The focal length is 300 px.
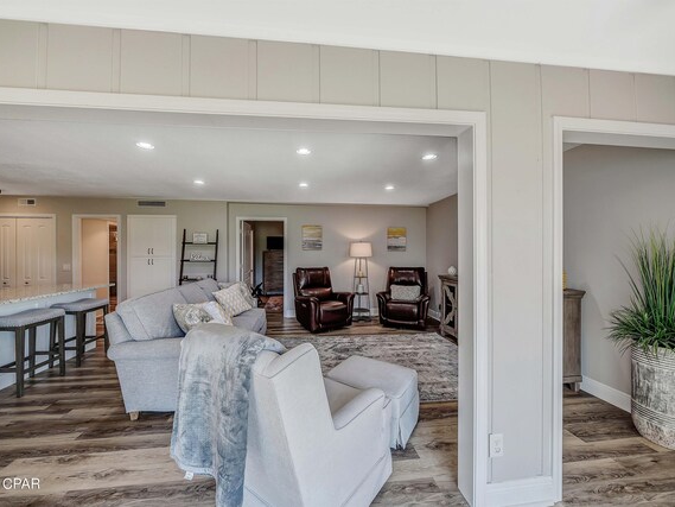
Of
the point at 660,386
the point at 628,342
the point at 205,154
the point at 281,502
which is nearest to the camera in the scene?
the point at 281,502

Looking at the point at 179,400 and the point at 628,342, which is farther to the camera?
the point at 628,342

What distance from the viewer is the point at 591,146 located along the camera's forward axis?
2.87m

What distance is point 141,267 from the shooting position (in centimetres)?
579

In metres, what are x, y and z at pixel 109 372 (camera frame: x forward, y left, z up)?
(3.33, 2.52, -1.31)

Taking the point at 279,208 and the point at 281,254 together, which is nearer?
the point at 279,208

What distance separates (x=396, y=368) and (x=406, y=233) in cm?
458

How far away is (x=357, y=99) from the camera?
1.49 meters

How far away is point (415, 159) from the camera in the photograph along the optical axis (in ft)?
10.9

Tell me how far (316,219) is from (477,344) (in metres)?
5.01

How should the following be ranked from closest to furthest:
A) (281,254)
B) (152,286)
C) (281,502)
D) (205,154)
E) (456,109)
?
1. (281,502)
2. (456,109)
3. (205,154)
4. (152,286)
5. (281,254)

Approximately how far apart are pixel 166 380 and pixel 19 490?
90cm

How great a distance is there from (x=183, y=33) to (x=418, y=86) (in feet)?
3.75

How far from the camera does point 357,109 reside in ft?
4.82

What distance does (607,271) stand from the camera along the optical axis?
2.71m

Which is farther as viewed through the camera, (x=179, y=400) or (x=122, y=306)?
(x=122, y=306)

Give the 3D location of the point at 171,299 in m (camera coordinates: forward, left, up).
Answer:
(2.95, 1.62, -0.45)

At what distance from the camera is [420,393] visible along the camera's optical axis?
9.30 ft

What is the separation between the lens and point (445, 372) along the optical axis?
3.33 metres

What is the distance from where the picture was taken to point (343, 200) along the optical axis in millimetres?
5692

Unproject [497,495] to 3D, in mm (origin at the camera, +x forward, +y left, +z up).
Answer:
(1579, -824, -1247)

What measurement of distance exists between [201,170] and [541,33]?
354 cm

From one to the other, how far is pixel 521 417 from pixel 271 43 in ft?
7.44
